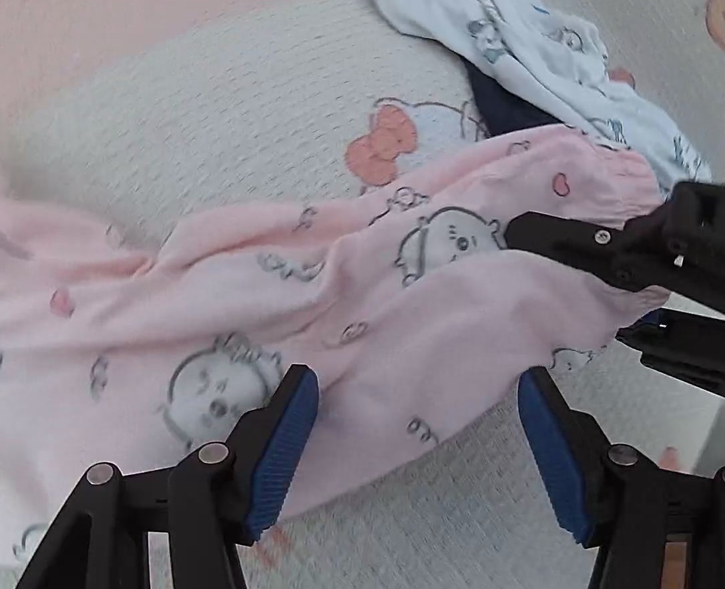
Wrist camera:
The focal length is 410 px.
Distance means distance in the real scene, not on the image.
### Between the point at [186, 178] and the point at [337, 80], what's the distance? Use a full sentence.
The Euclidean distance from the point at [186, 178] to the point at [337, 80] measures 8.1 centimetres.

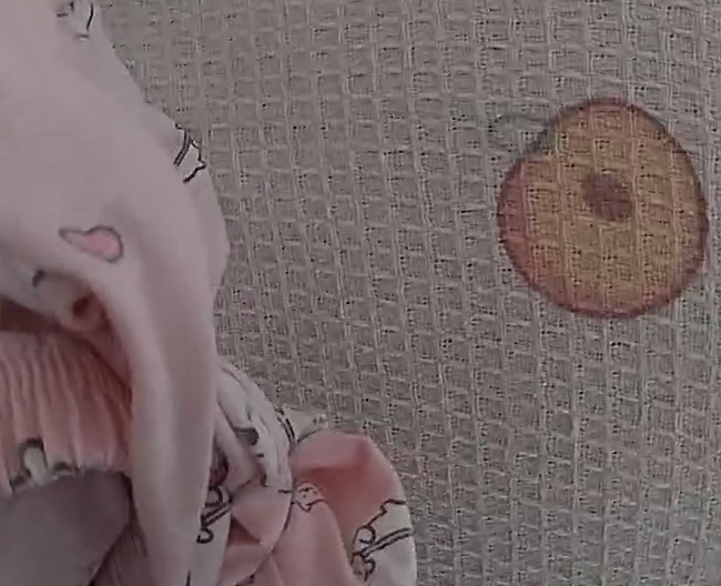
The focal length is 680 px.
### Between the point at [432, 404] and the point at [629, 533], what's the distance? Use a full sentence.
The Euclidean distance from the point at [432, 404] to the point at [629, 533] measures 7.2 centimetres.

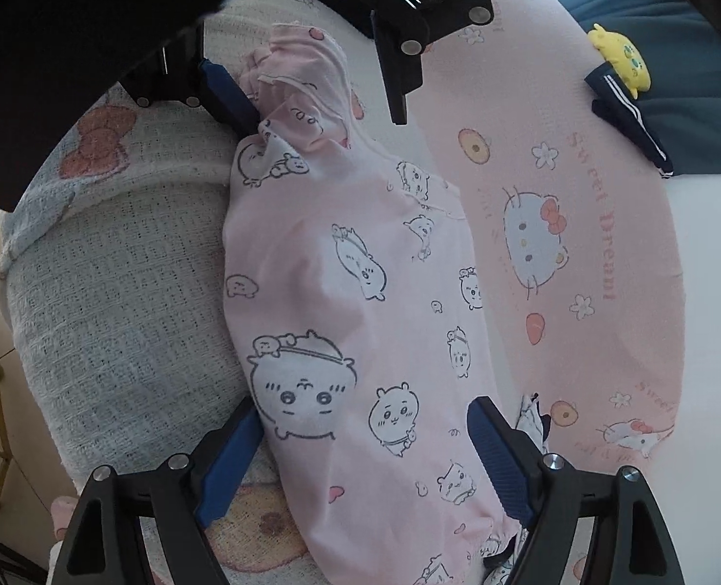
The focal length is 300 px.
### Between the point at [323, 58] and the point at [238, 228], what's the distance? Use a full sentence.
The Euclidean distance from the point at [323, 58] to the point at [238, 228] measures 8.7 centimetres.

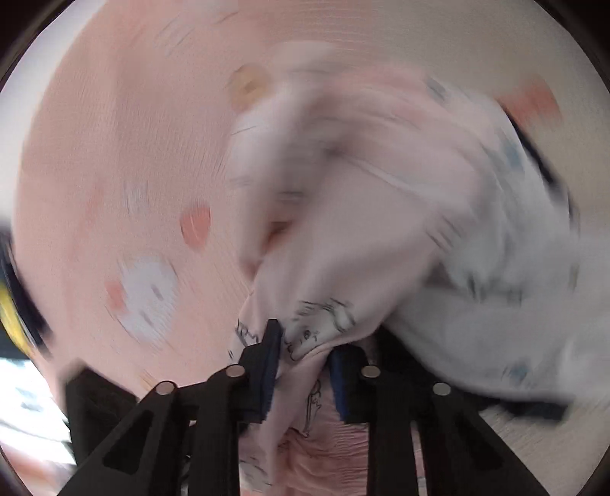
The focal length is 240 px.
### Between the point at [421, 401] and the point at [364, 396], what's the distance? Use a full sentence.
The Euclidean distance from the point at [421, 401] to the point at [364, 396] measures 2.1 centimetres.

